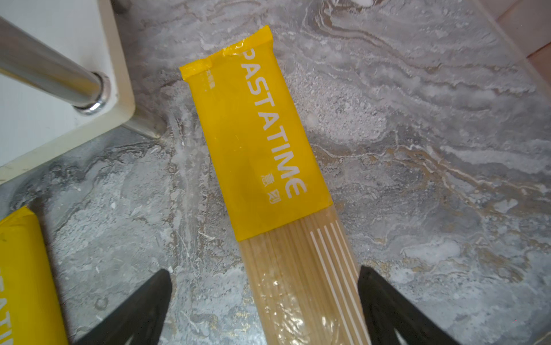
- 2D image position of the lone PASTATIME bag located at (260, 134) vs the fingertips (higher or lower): higher
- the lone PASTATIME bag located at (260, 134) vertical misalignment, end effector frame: up 4.0 cm
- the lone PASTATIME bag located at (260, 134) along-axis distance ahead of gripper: 9.1 cm
